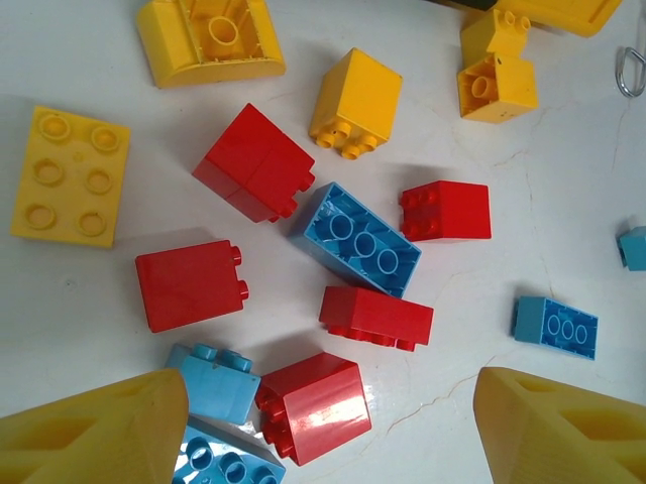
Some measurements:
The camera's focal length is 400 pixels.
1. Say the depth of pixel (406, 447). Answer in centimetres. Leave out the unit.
22.7
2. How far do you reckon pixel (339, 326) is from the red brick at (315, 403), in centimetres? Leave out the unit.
3.7
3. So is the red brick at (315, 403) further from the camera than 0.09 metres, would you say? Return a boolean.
true
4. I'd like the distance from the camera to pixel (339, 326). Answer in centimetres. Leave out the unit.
19.0
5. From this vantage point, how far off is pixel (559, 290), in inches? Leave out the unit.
12.0
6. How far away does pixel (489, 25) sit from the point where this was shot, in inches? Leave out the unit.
10.1
